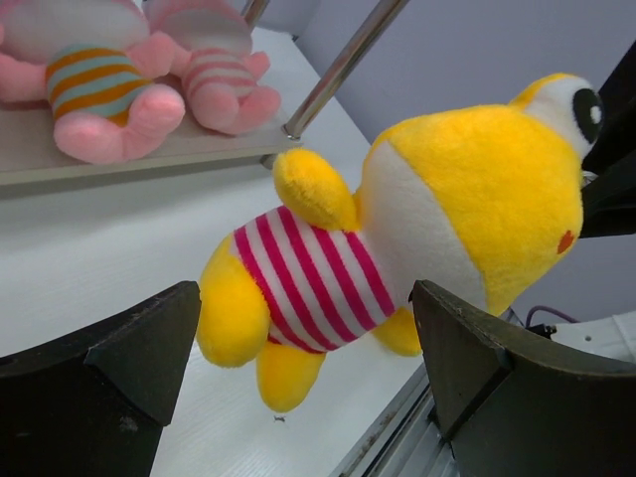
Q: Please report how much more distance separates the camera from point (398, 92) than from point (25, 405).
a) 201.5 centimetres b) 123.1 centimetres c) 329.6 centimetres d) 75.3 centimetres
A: d
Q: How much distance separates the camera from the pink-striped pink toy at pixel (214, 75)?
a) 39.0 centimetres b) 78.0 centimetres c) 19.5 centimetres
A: a
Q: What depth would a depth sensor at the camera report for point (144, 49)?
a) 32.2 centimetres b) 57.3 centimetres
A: a
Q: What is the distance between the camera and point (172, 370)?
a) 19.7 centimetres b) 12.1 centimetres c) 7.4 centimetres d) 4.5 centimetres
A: b
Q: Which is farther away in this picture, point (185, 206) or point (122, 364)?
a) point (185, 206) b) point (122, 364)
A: a
